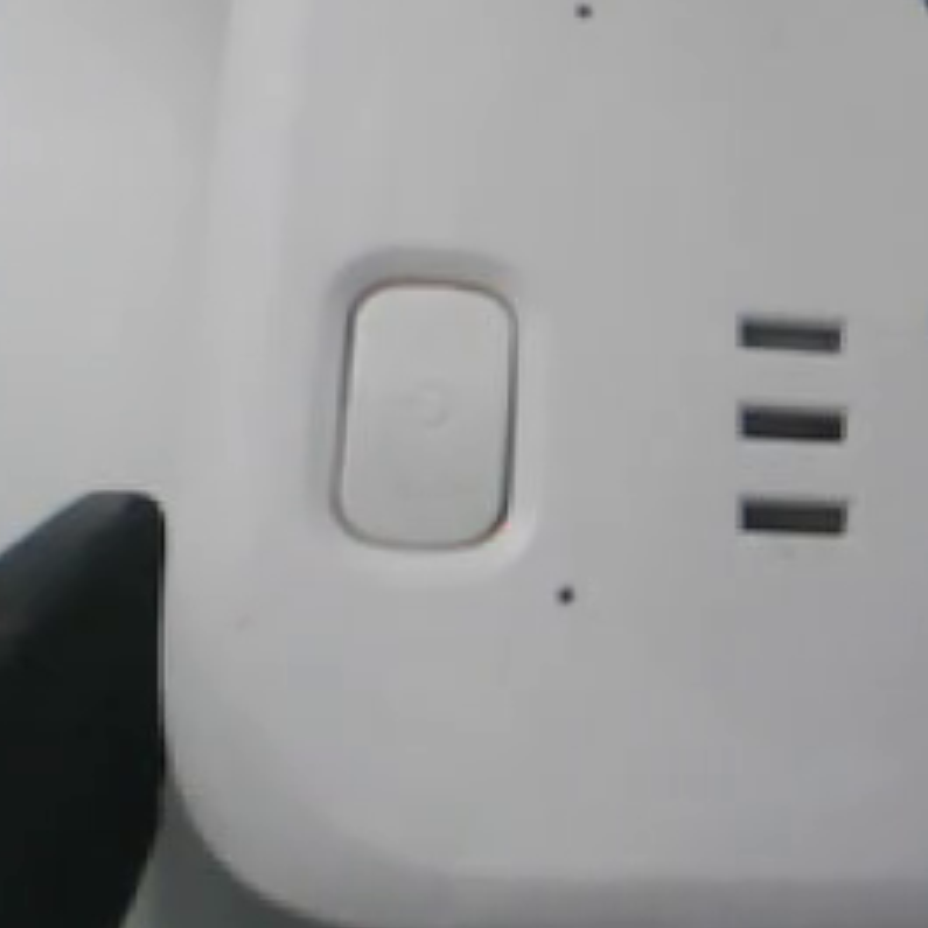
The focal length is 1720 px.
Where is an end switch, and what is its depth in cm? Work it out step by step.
Pixel: (425, 411)
Opposite edges: (420, 549), (433, 280)
Size in pixels = √((433 − 420)² + (549 − 280)²) = 269 px
Physical size ≈ 1.8 cm
Distance from the camera = focal length × physical size / size in pixels = 1720 × 1.8 / 269 = 11.5 cm
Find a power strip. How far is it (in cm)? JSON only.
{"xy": [681, 649], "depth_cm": 11.3}
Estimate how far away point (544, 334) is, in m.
0.12
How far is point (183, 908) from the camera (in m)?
0.13
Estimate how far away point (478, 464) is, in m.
0.12
